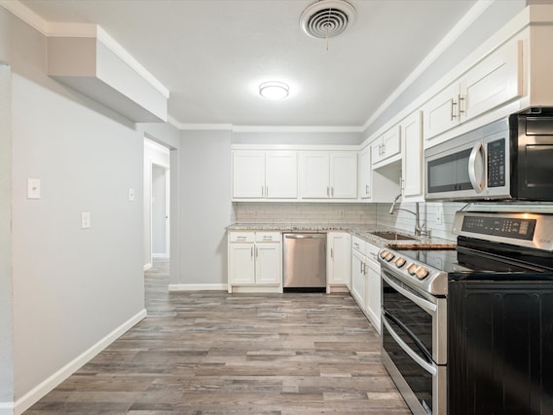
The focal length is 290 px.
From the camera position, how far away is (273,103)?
3.45 metres

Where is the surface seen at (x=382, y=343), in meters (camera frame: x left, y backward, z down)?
(-0.82, -2.20, 1.05)

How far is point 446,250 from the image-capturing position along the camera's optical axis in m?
2.03

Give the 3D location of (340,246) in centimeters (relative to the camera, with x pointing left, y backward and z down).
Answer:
(-92, -407, 56)

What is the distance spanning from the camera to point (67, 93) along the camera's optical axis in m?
2.21

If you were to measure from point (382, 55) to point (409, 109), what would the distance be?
50 centimetres

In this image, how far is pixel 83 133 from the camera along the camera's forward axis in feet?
7.78

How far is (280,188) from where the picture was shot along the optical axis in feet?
14.4

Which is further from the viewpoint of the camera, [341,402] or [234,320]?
[234,320]

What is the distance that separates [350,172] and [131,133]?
2943 mm

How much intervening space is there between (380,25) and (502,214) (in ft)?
4.71

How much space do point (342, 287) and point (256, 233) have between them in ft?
4.81

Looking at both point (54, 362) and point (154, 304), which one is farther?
point (154, 304)

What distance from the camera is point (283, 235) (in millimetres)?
4136

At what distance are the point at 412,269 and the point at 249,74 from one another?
2.16 metres

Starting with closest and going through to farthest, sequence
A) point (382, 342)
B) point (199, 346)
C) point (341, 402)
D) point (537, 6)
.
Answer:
1. point (537, 6)
2. point (341, 402)
3. point (382, 342)
4. point (199, 346)

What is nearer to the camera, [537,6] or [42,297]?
[537,6]

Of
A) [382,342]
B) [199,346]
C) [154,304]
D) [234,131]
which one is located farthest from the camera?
[234,131]

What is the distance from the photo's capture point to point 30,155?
192cm

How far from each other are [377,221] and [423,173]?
237 centimetres

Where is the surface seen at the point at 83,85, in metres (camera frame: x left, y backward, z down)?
(1.42, -2.19, -0.90)

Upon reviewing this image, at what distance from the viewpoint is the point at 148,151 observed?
20.3 ft

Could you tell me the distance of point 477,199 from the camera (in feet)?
5.04
